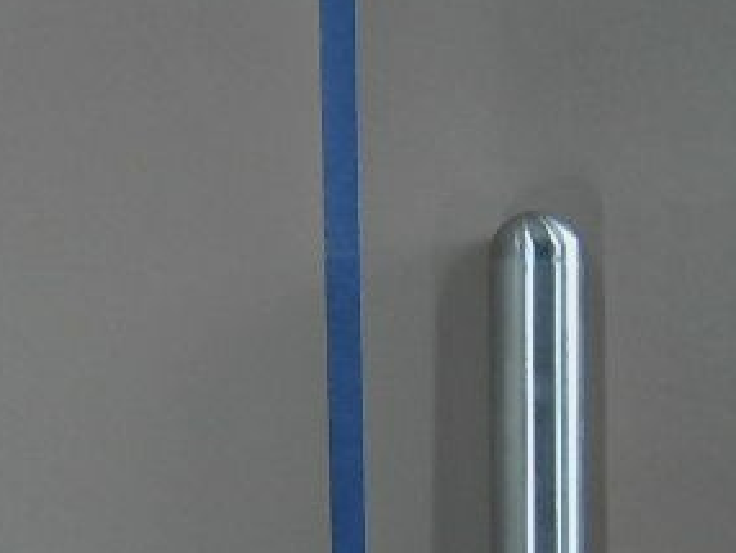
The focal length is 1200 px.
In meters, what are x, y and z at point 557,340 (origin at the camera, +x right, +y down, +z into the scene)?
(0.050, 0.018, 0.335)

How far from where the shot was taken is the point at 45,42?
32.0cm

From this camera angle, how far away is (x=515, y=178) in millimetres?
345

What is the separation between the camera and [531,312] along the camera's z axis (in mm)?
333

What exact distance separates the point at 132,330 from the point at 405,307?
7.7 cm

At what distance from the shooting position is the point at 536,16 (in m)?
0.344

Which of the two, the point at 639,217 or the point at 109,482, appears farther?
the point at 639,217

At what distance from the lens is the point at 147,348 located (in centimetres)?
32.9

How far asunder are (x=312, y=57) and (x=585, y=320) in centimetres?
10.5

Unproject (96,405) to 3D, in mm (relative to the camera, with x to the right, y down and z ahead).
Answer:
(-75, 36, 327)

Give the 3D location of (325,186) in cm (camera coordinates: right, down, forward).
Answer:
(-1.2, -2.5, 33.6)

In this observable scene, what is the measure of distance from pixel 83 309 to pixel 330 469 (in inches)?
3.27

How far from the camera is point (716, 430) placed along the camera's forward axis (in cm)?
36.0

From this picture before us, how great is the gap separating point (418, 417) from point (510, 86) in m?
0.096

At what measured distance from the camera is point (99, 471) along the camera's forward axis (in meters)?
0.328

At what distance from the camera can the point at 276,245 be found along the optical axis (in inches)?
13.15

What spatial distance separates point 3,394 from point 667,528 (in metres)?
0.193

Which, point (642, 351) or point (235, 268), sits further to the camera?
point (642, 351)

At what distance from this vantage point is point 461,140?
34.2cm

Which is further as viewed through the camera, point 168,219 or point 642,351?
point 642,351
